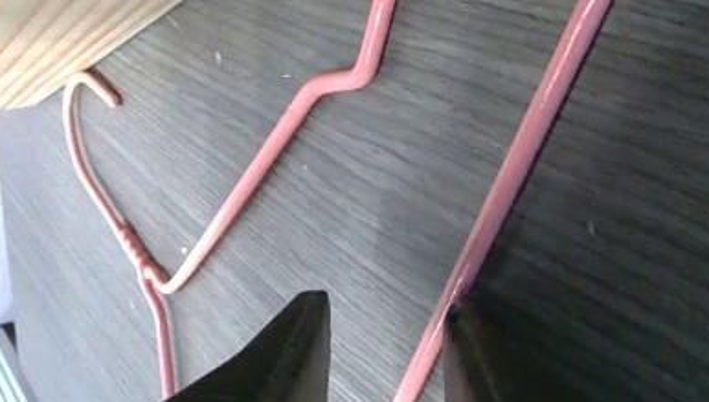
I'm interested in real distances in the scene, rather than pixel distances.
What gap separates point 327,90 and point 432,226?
41mm

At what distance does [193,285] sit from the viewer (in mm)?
259

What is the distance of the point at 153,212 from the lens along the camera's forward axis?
10.91 inches

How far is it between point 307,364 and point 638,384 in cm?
5.0

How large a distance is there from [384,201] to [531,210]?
0.041 metres

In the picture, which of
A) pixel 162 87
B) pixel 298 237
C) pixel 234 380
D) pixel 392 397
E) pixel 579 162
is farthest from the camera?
pixel 162 87

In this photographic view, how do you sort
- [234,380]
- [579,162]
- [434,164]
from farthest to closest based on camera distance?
[434,164], [579,162], [234,380]

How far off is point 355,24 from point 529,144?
52 millimetres

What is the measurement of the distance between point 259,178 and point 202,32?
46 mm

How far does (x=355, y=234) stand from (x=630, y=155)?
0.248 ft

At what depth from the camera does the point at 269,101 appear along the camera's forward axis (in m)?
0.197

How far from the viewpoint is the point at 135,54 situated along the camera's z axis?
10.48 inches

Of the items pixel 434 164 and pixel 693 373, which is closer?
pixel 693 373

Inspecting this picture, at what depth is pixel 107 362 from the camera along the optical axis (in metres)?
0.361

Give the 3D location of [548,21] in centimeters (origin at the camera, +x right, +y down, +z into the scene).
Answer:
(3.0, -2.8, 12.1)

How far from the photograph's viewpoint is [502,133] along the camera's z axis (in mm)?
133

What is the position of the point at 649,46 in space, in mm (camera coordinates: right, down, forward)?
(41, -21, 107)

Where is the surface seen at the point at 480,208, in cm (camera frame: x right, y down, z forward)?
(2.2, 0.1, 14.0)

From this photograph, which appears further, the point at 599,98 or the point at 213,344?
the point at 213,344

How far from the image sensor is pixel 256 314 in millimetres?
224

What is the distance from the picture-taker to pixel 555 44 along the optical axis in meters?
0.121

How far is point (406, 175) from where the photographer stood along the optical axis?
15.7 centimetres
